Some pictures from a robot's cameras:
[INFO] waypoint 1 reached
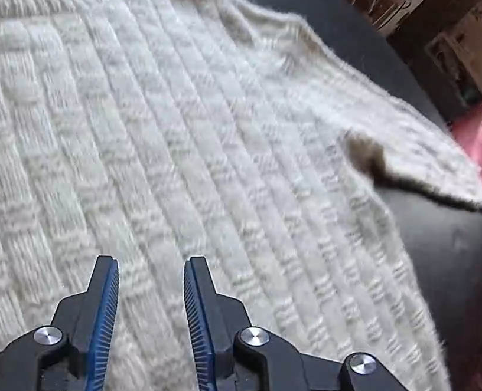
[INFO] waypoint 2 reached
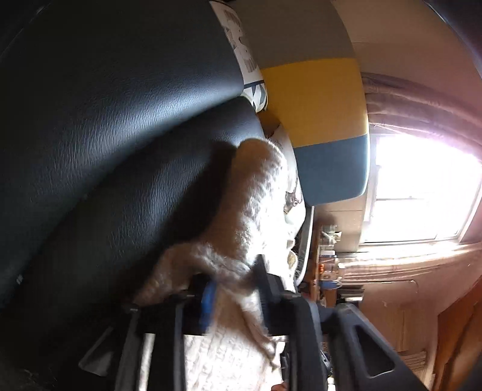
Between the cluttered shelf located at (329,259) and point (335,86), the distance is 1.164 metres.
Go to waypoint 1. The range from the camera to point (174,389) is 0.136 metres.
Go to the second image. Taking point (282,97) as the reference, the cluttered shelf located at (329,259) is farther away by 0.616 metres.
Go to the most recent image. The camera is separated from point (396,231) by 1.264 metres.
